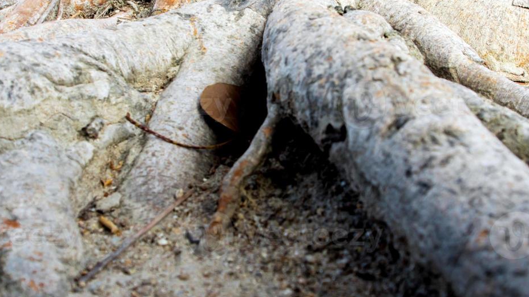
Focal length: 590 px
Range to the thin stick on ground at <133, 239>? Roughly is fine. Write numbers in words.

Forty-five centimetres.

What distance separates pixel <140, 106> from the camera? Roughly is fine. Write numbers in words.

Fifty-six centimetres.

Estimate depth: pixel <108, 232>. Roughly is fine. Write numbers in words.

Forty-six centimetres.

More than 100 centimetres between the camera and pixel <231, 60>? (Y/N)

N.

How far is pixel <480, 224> from me, looking through this camera? Roughly is fine. Write numbers in words.

Thirty-two centimetres.

Based on this photo, what's the distance between pixel <140, 106> and the thin stick on ground at <133, 239>? Roughly is fine. Write numbers in words.

Sixteen centimetres.

